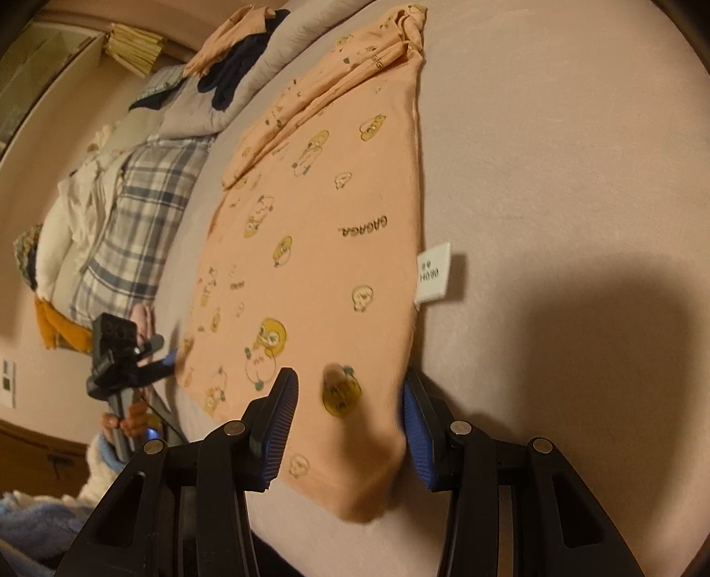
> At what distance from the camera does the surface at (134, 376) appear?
27.0 cm
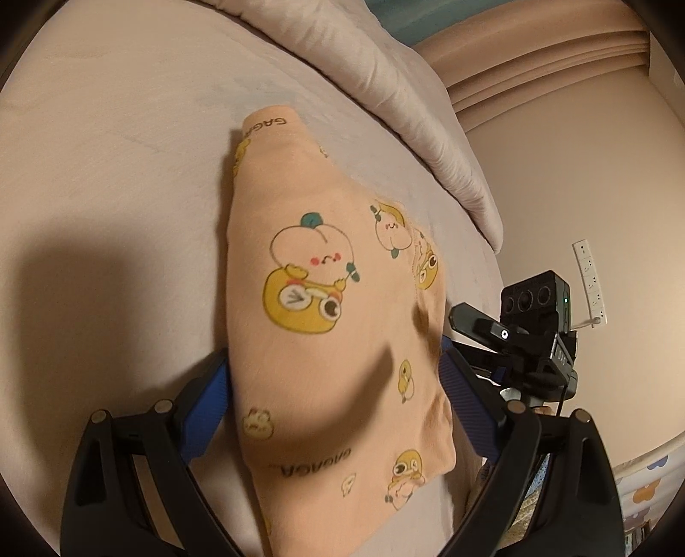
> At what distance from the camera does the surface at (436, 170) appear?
42.5 cm
